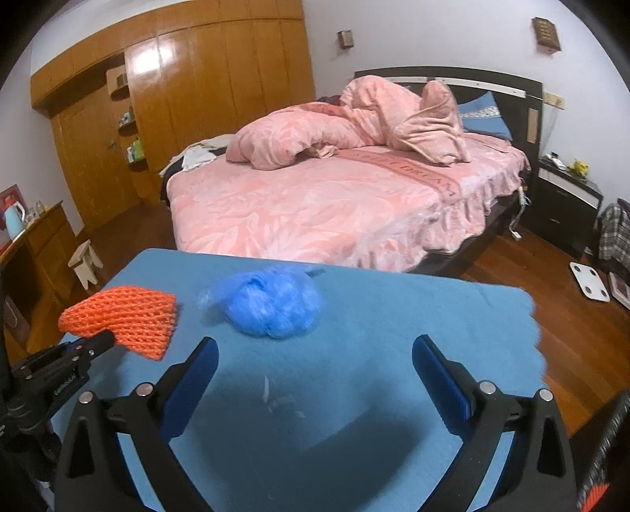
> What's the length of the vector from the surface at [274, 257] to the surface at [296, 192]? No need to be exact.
approx. 25 cm
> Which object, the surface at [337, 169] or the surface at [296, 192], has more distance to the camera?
the surface at [337, 169]
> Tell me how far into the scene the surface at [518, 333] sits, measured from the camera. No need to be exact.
approx. 16 cm
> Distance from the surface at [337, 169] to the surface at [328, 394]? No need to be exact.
approx. 67 cm
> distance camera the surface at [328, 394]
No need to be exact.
approx. 16 cm
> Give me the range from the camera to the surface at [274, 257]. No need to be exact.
approx. 40 cm
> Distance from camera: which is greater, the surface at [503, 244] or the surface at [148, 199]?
the surface at [148, 199]
